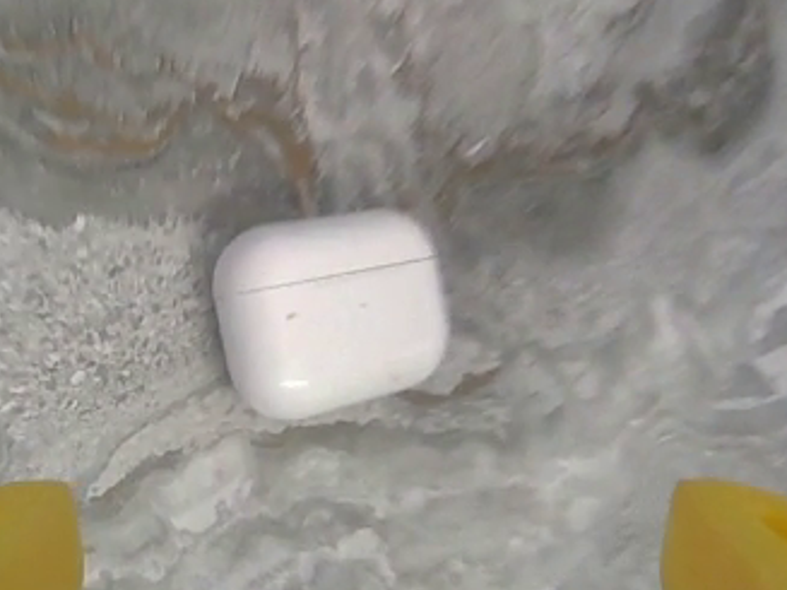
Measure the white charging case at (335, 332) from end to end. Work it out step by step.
True size ~ 4.2 cm
Edges: (313, 220), (350, 402)
Size in pixels = sqrt((350 - 313)**2 + (402 - 220)**2) = 186 px
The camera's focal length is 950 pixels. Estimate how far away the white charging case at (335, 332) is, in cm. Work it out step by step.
Distance from the camera = focal length * true size / size in pixels = 950 * 4.2 / 186 = 21.5 cm
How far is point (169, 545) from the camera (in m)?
0.201
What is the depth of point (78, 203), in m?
0.207
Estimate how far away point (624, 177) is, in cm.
31.8
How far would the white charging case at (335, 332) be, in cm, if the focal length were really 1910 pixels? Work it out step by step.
Distance from the camera = focal length * true size / size in pixels = 1910 * 4.2 / 186 = 43.1 cm
